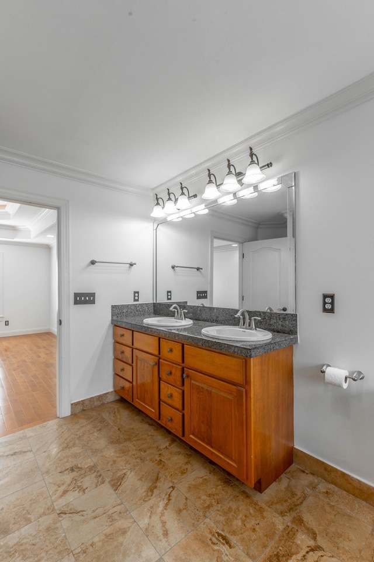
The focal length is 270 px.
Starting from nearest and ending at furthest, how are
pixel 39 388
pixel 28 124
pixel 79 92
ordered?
pixel 79 92 < pixel 28 124 < pixel 39 388

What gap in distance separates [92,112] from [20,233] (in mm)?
4950

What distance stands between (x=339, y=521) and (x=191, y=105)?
2.47m

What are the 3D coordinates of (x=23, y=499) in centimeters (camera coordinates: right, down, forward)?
(-93, 125, 154)

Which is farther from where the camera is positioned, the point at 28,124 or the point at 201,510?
the point at 28,124

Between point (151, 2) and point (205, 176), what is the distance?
1543mm

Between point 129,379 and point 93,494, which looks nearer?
point 93,494

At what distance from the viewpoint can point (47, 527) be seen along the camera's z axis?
1349mm

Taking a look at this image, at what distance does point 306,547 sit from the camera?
1245 millimetres

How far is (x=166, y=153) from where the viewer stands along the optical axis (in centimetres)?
228

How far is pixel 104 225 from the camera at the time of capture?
276cm

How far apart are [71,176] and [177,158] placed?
40.8 inches

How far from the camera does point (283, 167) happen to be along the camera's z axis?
6.28 ft

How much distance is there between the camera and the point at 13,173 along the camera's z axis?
227 centimetres

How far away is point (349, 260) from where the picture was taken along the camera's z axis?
1.57 m

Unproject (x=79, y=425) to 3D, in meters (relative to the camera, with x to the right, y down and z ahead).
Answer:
(-0.93, 1.25, 2.32)

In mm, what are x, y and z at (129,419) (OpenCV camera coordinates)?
(-518, 1243, 2414)

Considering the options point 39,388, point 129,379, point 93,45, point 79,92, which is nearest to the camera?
point 93,45

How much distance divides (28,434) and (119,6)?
2.81 meters

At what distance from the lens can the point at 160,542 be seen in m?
1.27

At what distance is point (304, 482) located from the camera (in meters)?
1.65

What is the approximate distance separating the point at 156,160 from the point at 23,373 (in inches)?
129

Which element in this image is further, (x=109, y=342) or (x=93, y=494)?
(x=109, y=342)
